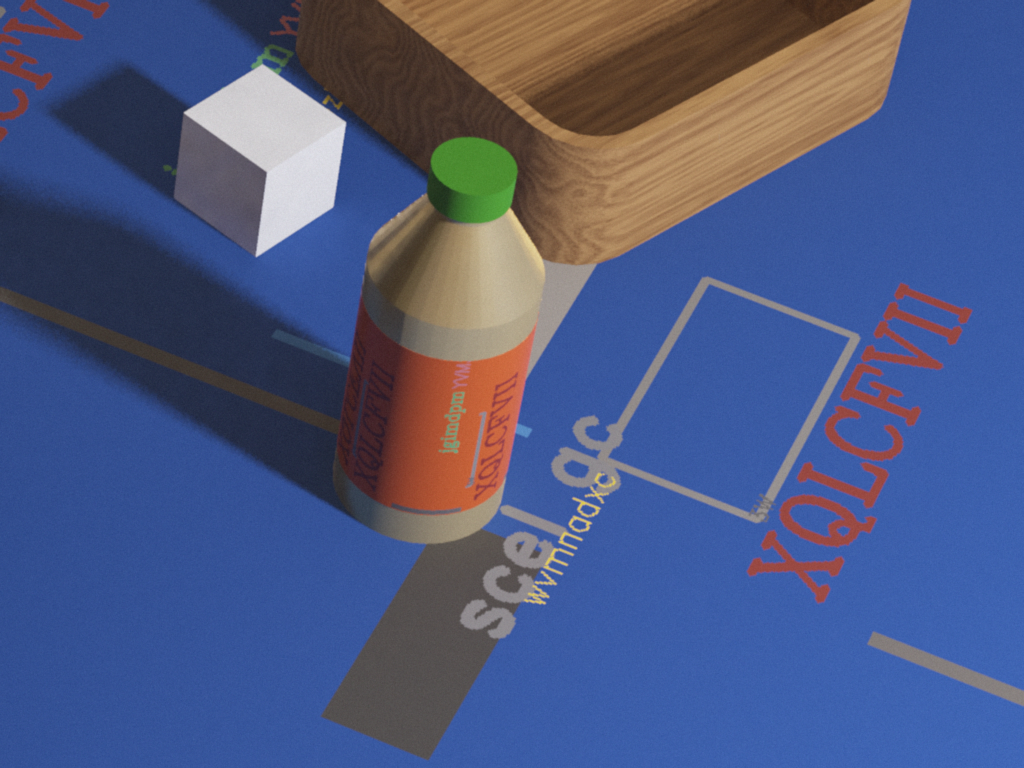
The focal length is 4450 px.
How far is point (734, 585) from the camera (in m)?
1.624
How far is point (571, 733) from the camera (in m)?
1.562
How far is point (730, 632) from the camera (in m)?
1.607
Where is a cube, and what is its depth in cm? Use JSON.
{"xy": [259, 160], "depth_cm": 168.7}
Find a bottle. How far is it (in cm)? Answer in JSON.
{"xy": [440, 353], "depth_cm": 155.0}
